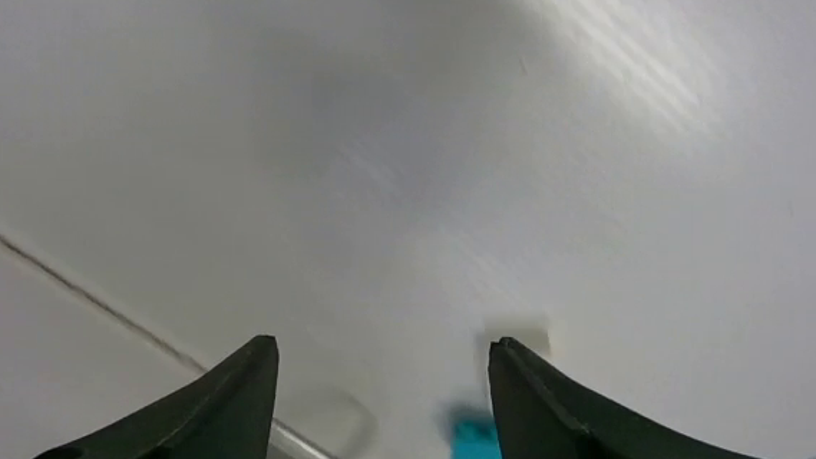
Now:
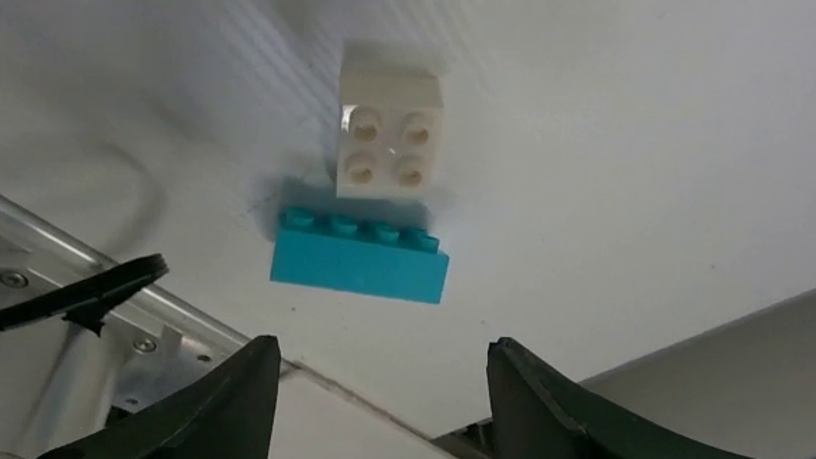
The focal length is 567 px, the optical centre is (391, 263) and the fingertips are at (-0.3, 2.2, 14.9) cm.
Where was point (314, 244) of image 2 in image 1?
[479, 447]
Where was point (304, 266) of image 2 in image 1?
out of view
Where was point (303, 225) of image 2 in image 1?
[471, 435]
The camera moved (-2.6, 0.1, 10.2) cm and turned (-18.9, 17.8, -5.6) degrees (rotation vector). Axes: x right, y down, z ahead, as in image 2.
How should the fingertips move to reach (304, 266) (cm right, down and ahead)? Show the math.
Match in image 1: out of view, so can't triangulate
Depth by eye ≈ 19.8 cm
Right of the camera = (x − centre x) × depth / focal length = (304 − 391) × 19.8 / 567 = -3.0 cm
Down from the camera = (y − centre y) × depth / focal length = (266 − 263) × 19.8 / 567 = 0.1 cm
Offset = (right, down, depth) − fingertips = (-3.0, 0.1, 19.8) − (-0.3, 2.2, 14.9) = (-2.7, -2.1, 4.9) cm
Is that point where the fingertips would close? no
